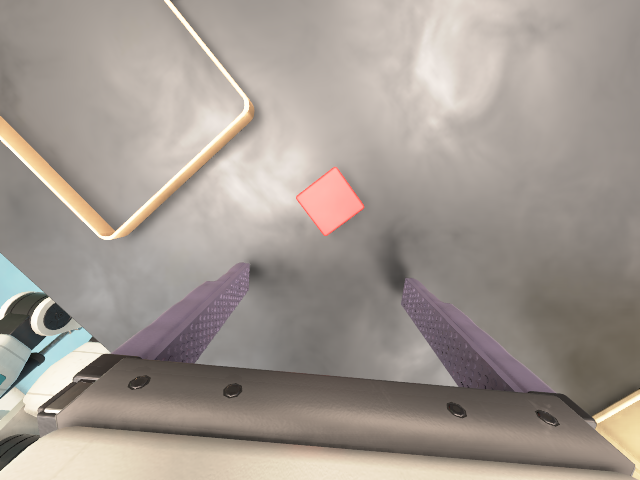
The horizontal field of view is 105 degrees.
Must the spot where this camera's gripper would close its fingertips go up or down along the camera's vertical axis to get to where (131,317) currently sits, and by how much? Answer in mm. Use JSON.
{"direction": "down", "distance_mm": 34}

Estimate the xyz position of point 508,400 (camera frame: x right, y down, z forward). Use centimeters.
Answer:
(5.3, 4.5, 6.9)

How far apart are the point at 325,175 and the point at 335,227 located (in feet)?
0.12

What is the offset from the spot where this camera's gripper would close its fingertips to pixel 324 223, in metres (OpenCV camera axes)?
(-0.002, -0.049, -0.030)

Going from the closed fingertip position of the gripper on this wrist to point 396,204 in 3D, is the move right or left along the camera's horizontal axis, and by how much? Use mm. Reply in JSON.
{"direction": "right", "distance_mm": 58}

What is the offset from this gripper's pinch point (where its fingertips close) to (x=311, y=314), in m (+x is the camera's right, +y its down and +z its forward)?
(-0.013, 0.031, 0.017)

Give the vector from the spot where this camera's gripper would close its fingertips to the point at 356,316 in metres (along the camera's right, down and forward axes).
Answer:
(0.028, 0.033, 0.017)

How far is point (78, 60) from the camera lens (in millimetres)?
182

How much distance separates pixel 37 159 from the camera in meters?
0.19

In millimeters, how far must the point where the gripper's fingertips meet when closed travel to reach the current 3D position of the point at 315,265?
19

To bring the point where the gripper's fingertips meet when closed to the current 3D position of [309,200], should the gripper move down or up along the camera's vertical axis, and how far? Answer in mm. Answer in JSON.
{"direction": "up", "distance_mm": 65}

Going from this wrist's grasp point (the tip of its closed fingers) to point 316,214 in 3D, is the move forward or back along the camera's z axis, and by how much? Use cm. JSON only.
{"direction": "back", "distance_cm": 3.1}

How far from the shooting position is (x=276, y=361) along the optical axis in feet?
0.76

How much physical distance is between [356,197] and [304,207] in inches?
1.47

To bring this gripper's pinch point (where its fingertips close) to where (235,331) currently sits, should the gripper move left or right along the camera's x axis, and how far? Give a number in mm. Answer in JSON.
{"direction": "left", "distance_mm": 83}

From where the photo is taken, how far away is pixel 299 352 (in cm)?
22.9

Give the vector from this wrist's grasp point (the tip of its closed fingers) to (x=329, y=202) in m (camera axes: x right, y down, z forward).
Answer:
(0.001, -0.063, -0.033)

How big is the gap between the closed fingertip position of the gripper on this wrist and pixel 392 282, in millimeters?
59

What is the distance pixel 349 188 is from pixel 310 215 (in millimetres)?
33

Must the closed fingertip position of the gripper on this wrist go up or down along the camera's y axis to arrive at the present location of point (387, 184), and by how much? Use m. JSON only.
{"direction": "up", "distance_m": 0.082}
